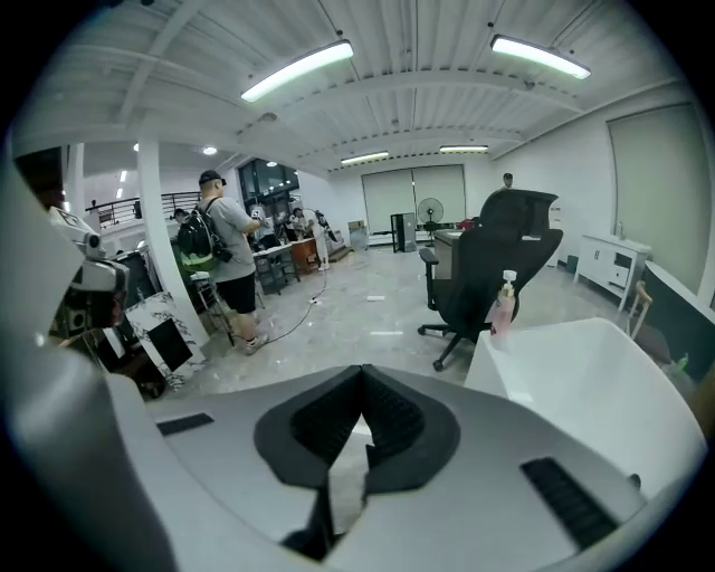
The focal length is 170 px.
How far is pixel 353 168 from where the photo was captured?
4.854m

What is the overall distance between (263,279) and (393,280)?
2.256m

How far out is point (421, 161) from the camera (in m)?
4.344

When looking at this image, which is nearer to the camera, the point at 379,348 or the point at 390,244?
the point at 379,348

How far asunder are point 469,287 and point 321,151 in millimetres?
4417

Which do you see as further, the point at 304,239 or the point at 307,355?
the point at 304,239

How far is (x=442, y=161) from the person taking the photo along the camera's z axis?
164.35 inches

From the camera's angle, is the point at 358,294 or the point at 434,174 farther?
the point at 434,174

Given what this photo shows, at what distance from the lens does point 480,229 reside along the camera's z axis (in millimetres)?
502

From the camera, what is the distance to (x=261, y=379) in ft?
3.701

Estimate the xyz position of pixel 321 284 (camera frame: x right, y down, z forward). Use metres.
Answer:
(-0.694, -0.044, 2.931)

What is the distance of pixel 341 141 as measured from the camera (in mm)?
3032

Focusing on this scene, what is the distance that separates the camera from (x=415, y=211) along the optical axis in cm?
505.4

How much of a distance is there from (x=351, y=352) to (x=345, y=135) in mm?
3971

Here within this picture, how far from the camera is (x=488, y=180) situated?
12.864 ft

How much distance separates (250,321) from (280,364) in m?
0.454

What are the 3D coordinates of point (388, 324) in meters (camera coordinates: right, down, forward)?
(0.269, 0.366, 1.605)

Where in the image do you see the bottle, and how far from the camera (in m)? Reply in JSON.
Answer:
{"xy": [506, 298], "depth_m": 0.387}
